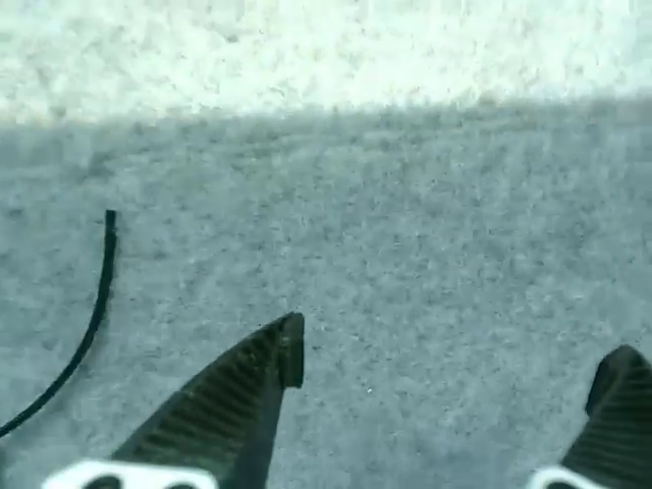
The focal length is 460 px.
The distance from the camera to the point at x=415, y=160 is 8.4 inches.
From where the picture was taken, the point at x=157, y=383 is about 8.5 inches away.
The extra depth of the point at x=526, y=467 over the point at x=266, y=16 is 1.2 inches.
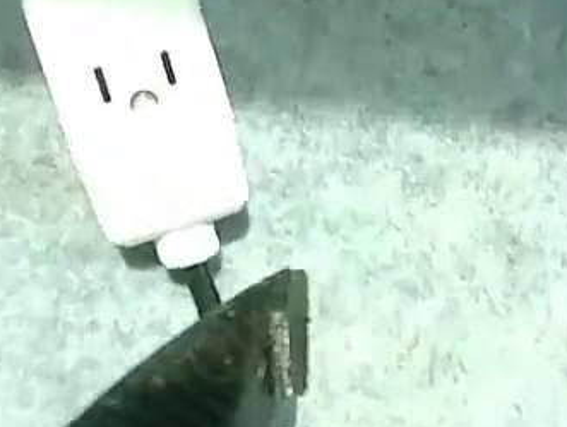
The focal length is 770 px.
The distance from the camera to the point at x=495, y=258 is 7.2 inches.
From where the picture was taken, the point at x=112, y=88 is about 6.0 inches away.
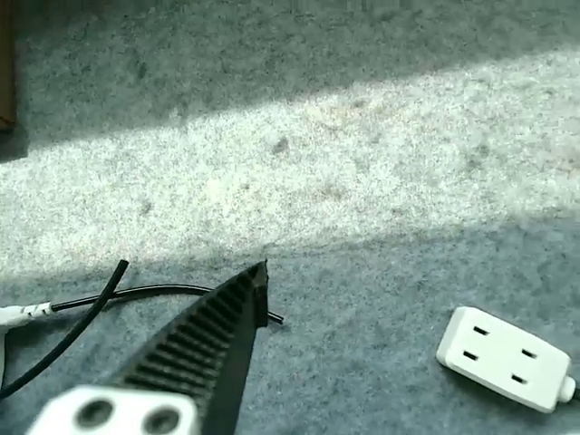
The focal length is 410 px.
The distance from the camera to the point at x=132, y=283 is 8.9 inches.
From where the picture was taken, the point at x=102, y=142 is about 9.8 inches away.
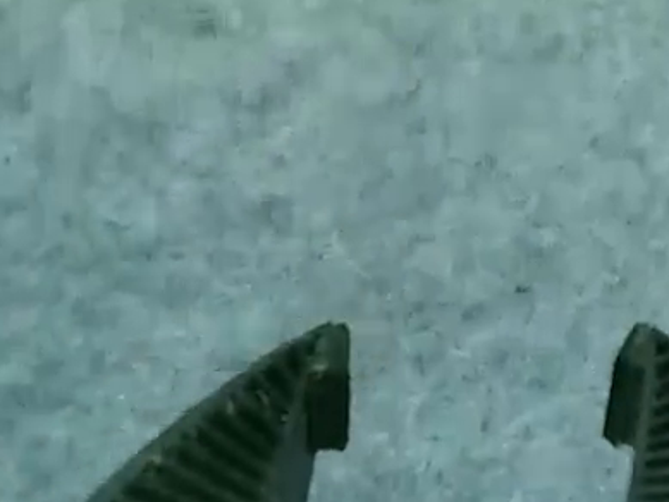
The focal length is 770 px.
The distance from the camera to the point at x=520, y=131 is 6.4 inches.
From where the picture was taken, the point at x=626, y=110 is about 6.5 inches away.
